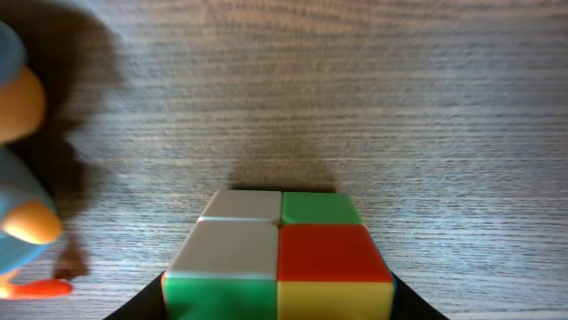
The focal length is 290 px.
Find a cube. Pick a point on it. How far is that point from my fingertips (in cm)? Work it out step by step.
Where the fingertips would meet: at (280, 264), depth: about 9.5 cm
Cube: at (308, 208), depth: about 9.2 cm
Forward = object depth - fingertip depth = 9.2 - 9.5 = -0.3 cm
Right of the fingertips: about 0.9 cm
Down from the fingertips: about -1.9 cm
Straight-line distance = sqrt(forward^2 + right^2 + down^2) = sqrt((-0.3)^2 + 0.9^2 + (-1.9)^2) = 2.1 cm
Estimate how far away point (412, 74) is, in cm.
9.7
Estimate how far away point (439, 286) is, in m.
0.124
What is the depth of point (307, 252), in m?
0.069
